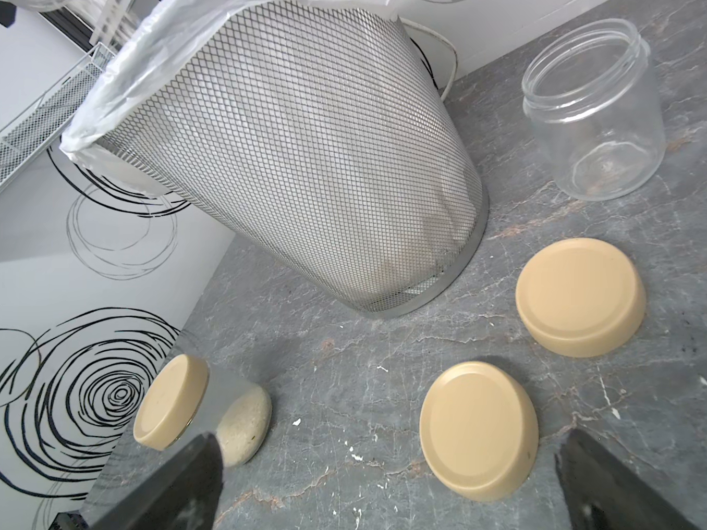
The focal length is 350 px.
- Is the point at (196,156) less than 500 millimetres away from where the picture was taken? True or false?
- True
- Hey, which is nearer the camera, the point at (24,413) or the point at (441,417)?
- The point at (441,417)
- Quick check: how far is the point at (196,156) from the point at (386,354)? In millimetres, please.
- 233 millimetres
- I want to know how far the point at (555,329) is from the camera. In millimetres, please.
- 230 millimetres
- What's the camera's distance to the point at (332,204)? In millimetres, please.
- 263 millimetres
